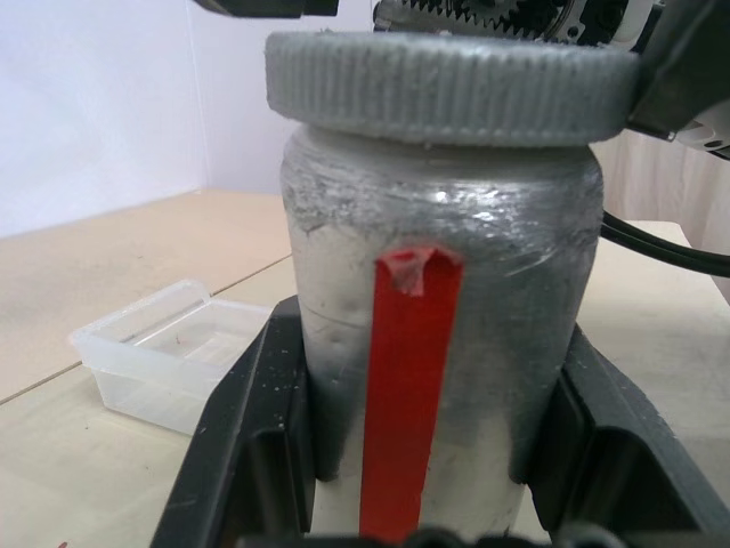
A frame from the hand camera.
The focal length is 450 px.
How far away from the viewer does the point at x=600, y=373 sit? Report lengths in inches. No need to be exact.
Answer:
3 inches
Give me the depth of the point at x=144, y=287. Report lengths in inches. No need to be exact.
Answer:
15 inches
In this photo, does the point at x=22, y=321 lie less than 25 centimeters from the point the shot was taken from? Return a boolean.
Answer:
False
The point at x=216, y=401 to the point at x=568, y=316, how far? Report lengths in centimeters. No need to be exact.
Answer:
5 centimeters
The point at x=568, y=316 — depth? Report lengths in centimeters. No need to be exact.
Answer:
6 centimeters
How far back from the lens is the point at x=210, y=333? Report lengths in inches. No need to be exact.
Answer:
12 inches
